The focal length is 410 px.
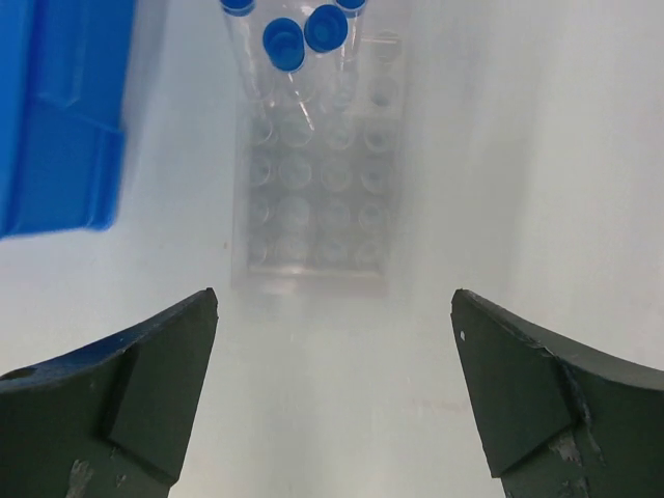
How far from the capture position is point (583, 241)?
8.73 inches

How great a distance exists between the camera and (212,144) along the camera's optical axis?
22.1 cm

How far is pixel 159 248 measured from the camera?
0.228 m

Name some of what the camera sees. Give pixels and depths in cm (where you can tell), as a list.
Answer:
- clear plastic tube rack (316, 176)
- blue bin (57, 114): 15.6 cm

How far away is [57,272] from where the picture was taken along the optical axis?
0.231m

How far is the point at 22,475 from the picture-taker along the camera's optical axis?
61 mm

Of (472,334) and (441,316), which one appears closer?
(472,334)

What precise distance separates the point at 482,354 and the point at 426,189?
121 millimetres

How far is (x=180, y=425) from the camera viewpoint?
0.114 meters

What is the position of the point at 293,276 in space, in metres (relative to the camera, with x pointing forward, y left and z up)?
(0.228, 0.024, -0.014)

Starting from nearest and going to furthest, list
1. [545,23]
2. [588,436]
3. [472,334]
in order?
1. [588,436]
2. [472,334]
3. [545,23]

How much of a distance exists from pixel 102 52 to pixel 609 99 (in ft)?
0.821

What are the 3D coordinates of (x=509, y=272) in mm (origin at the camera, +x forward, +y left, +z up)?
(225, -96, -11)

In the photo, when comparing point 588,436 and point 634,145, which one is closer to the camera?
point 588,436

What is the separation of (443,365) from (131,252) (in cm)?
18.9

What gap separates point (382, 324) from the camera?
230mm

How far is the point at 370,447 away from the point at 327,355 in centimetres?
6.2

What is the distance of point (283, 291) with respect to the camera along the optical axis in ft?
0.751
